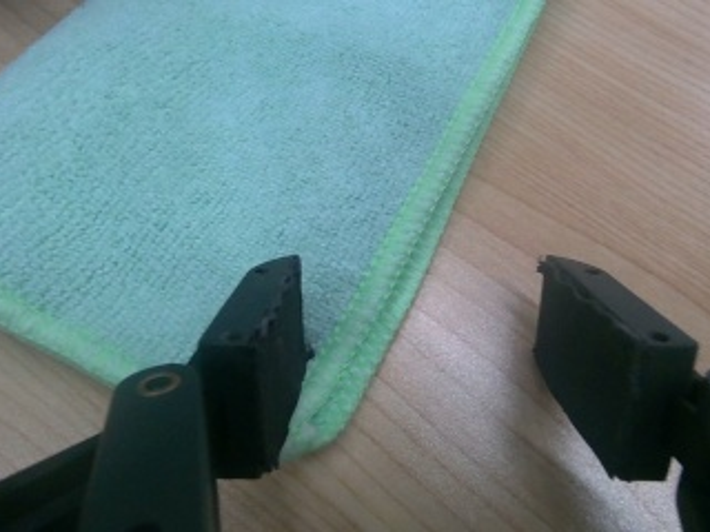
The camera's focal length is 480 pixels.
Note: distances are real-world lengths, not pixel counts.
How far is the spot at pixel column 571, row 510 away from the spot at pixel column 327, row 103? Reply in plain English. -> 11.4 cm
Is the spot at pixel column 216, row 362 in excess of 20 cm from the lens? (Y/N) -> N
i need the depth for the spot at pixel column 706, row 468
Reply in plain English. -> About 5.9 cm.
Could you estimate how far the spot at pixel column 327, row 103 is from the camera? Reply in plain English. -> 13.3 cm.
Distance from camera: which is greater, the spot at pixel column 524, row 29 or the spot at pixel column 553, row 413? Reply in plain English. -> It would be the spot at pixel column 524, row 29.
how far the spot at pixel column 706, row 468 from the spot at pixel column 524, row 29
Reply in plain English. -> Around 12.5 cm.
